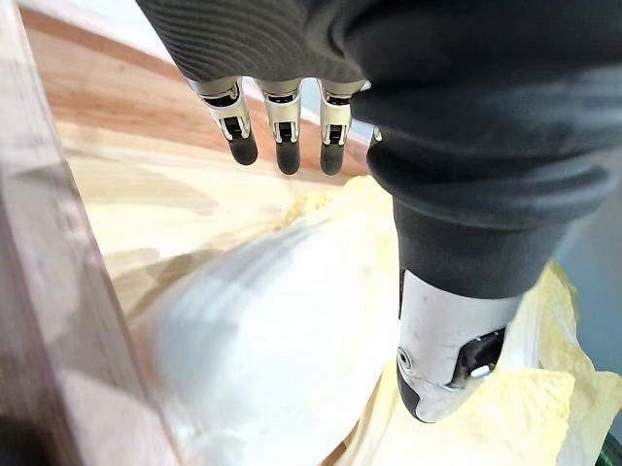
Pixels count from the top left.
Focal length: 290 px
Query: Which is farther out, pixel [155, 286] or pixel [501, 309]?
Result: Pixel [155, 286].
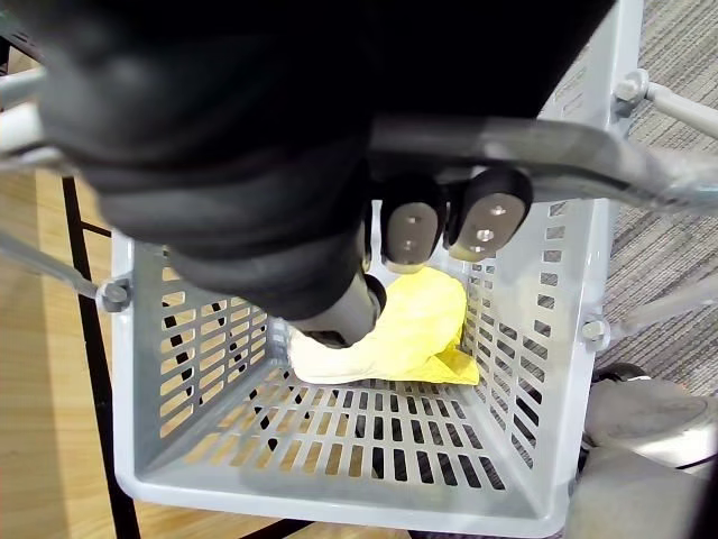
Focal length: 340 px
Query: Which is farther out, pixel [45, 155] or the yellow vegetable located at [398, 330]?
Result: The yellow vegetable located at [398, 330].
